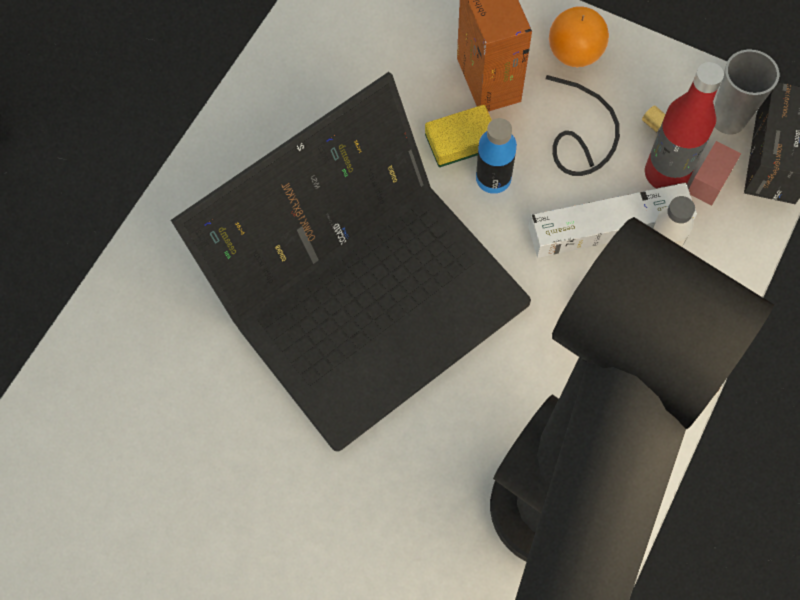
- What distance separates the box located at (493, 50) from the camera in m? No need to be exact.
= 1.3
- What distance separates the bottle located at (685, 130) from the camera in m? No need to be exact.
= 1.3
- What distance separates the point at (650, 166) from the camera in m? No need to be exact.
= 1.4
